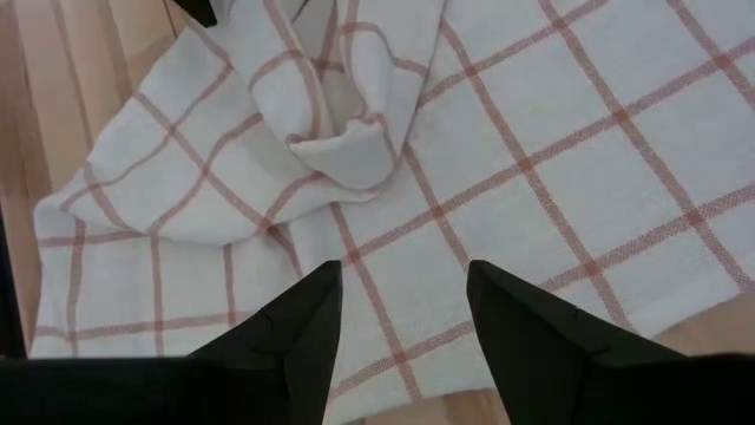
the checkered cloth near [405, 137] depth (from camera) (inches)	8.7
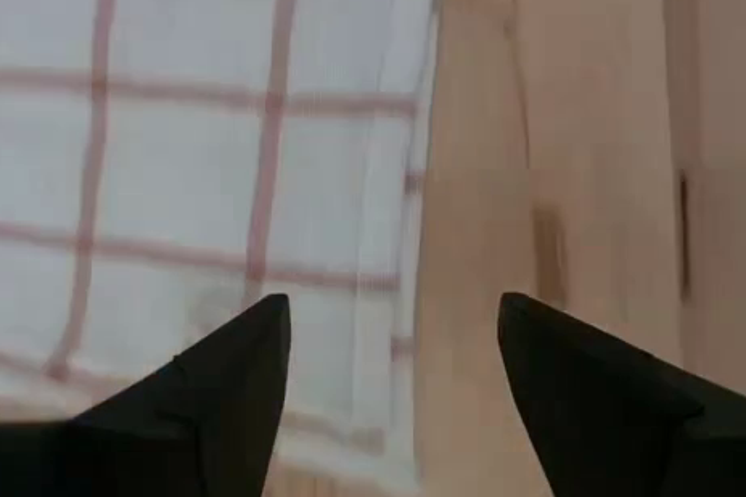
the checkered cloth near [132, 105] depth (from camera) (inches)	7.6
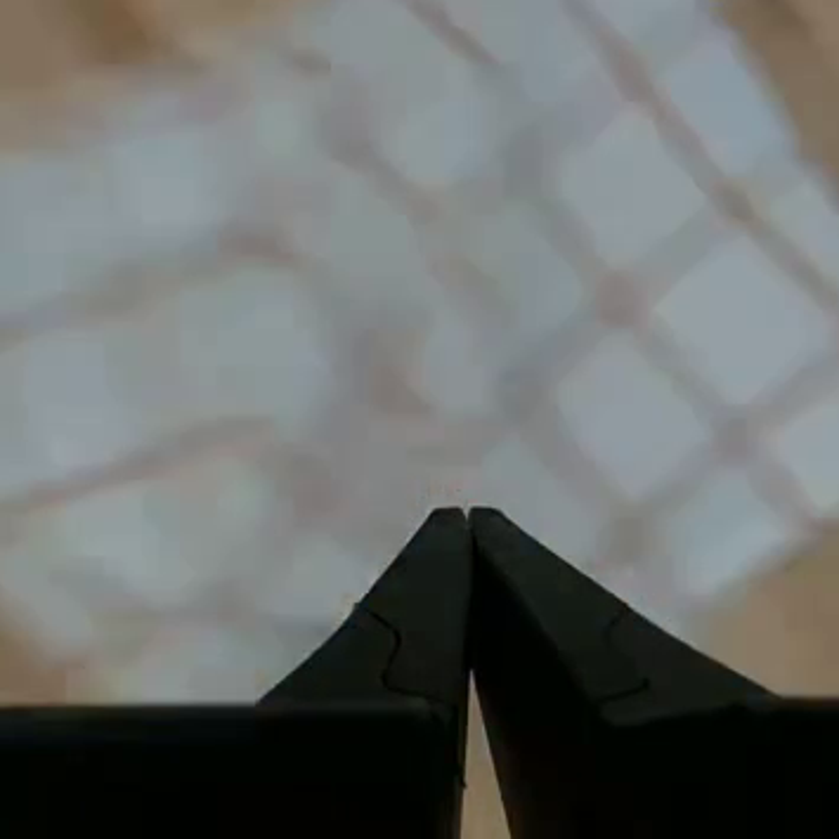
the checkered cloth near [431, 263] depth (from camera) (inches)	11.1
